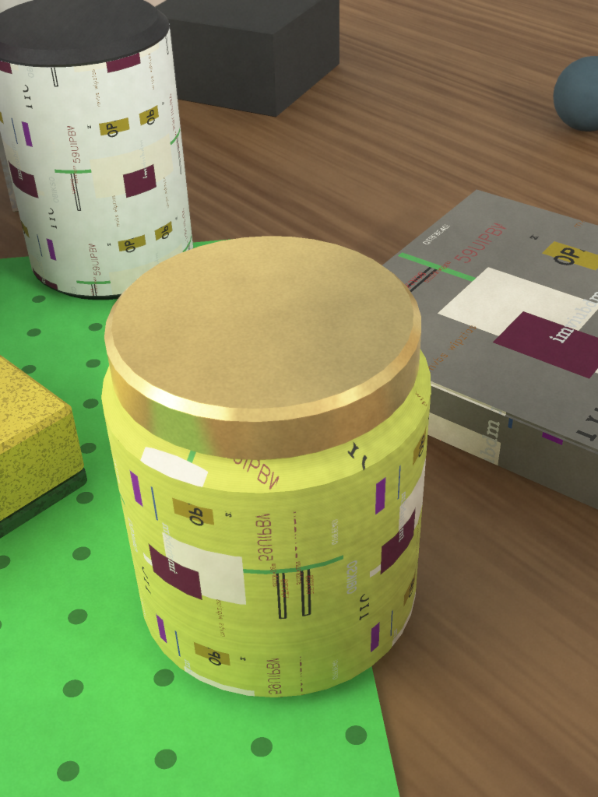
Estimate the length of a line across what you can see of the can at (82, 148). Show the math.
True size ≈ 7.1 cm
Edge pixels: (6, 156), (181, 138)
Size in pixels = sqrt((181 - 6)^2 + (156 - 138)^2) = 176 px
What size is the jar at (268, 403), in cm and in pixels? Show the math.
True size ≈ 12.5 cm
Edge pixels: (242, 237), (314, 691)
Size in pixels = sqrt((314 - 242)^2 + (691 - 237)^2) = 460 px
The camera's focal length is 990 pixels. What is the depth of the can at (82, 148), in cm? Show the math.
Distance = focal length * true size / size in pixels = 990 * 7.1 / 176 = 39.9 cm
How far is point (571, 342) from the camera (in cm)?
36.3
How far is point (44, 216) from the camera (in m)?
0.410
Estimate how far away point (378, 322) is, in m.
0.236
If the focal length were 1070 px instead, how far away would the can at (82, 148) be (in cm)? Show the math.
Distance = focal length * true size / size in pixels = 1070 * 7.1 / 176 = 43.2 cm
